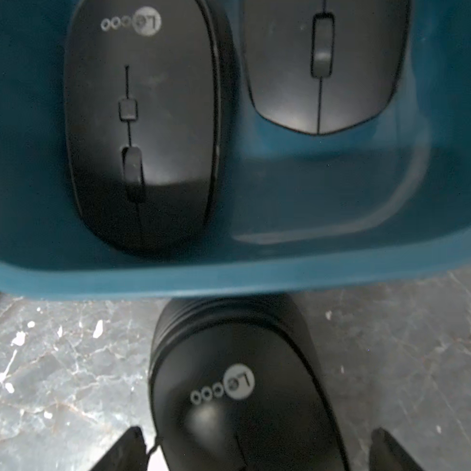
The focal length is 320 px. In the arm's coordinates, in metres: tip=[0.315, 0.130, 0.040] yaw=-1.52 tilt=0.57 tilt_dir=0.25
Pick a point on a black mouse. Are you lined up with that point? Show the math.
Black mouse: at (241, 394)
Going straight down, the gripper lands at: (263, 443)
Gap right in the picture ≈ -0.005 m
Gap up in the picture ≈ 0.014 m
Picture right, in the arm's axes = (cos(yaw), sin(yaw)) = (cos(-1.52), sin(-1.52)) = (0.051, -0.999)
Picture up, in the arm's axes = (-sin(yaw), cos(yaw)) = (0.999, 0.051)
Move = gap right × picture right + gap up × picture up = -0.005 × (0.051, -0.999) + 0.014 × (0.999, 0.051) = (0.014, 0.006) m
Target = tip + move = (0.315, 0.130) + (0.014, 0.006) = (0.329, 0.136) m
Distance to move = √(0.014² + 0.006²) = 0.015 m
Lined up (within 0.02 m)? 0.015 < 0.02, so yes
